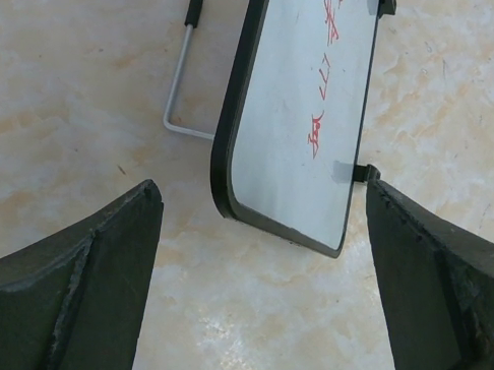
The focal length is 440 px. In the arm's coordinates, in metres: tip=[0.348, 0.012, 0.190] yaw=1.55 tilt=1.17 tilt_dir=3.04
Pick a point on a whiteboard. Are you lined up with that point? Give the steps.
Whiteboard: at (284, 150)
Spot straight below the gripper: (259, 196)
Gap right in the image ≈ 0.014 m
Gap up in the image ≈ 0.022 m
Image right, in the arm's axes = (cos(yaw), sin(yaw)) = (cos(1.55), sin(1.55)) = (0.021, 1.000)
Image up, in the arm's axes = (-sin(yaw), cos(yaw)) = (-1.000, 0.021)
Move = gap right × image right + gap up × image up = 0.014 × (0.021, 1.000) + 0.022 × (-1.000, 0.021) = (-0.022, 0.014) m
Target = tip + move = (0.348, 0.012) + (-0.022, 0.014) = (0.326, 0.026) m
Length of the move = √((-0.022)² + 0.014²) = 0.026 m
Lined up (within 0.02 m)? 0.026 ≥ 0.02, so no
